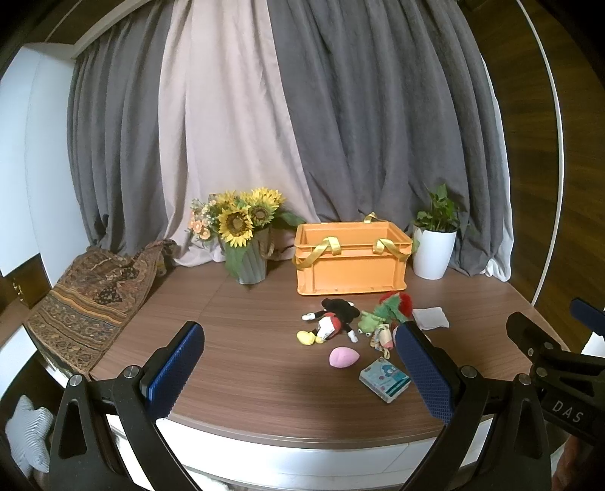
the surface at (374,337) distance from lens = 400 mm
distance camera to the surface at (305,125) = 629 mm
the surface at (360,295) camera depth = 574 mm
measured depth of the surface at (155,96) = 563 mm
